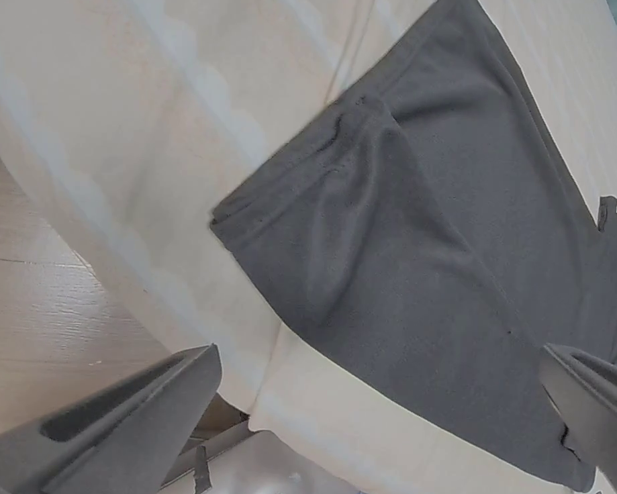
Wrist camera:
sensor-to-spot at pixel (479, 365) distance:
24.1 cm
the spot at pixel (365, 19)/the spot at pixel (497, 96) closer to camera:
The spot at pixel (365, 19)
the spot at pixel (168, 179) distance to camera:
15.1 cm
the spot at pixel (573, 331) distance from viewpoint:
34.2 cm
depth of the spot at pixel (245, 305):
17.2 cm
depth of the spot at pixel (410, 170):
20.5 cm
